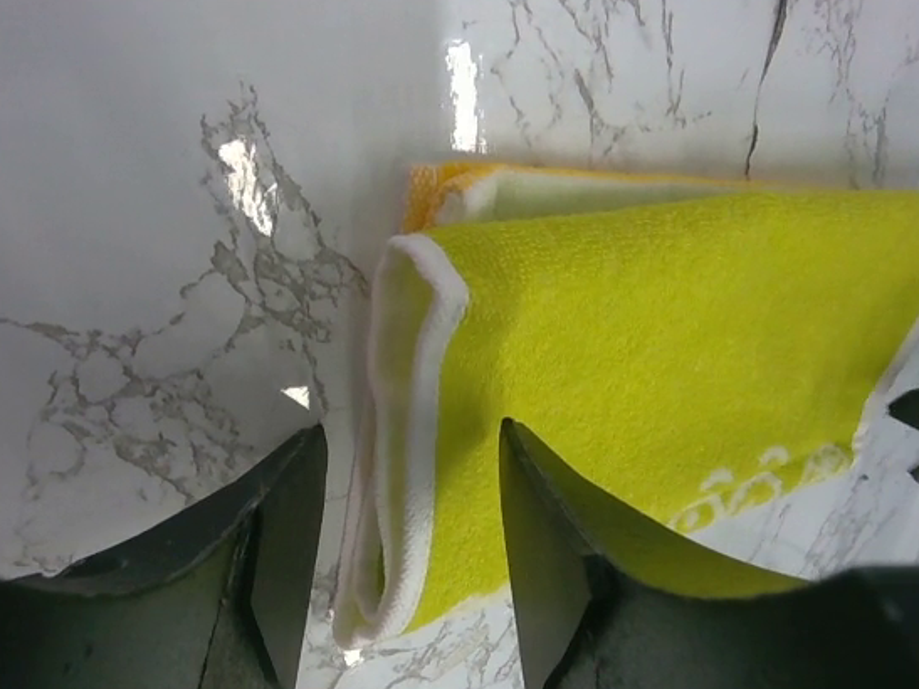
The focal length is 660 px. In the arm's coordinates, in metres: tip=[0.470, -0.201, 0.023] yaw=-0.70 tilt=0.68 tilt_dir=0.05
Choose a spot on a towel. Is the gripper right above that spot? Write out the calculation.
Towel: pixel (698, 343)
Where the gripper would land: (407, 436)
Offset right in the picture ≈ 0.089 m
Offset up in the picture ≈ 0.006 m
Picture right, in the arm's axes = (cos(yaw), sin(yaw)) = (cos(-0.70), sin(-0.70)) = (0.765, -0.644)
Picture up, in the arm's axes = (-sin(yaw), cos(yaw)) = (0.644, 0.765)
Move = offset right · picture right + offset up · picture up = 0.089 · (0.765, -0.644) + 0.006 · (0.644, 0.765) = (0.072, -0.053) m
Goal = tip + move = (0.470, -0.201) + (0.072, -0.053) = (0.542, -0.254) m
Length of the move = √(0.072² + (-0.053)²) = 0.089 m
Lined up (within 0.02 m)? 0.089 ≥ 0.02, so no
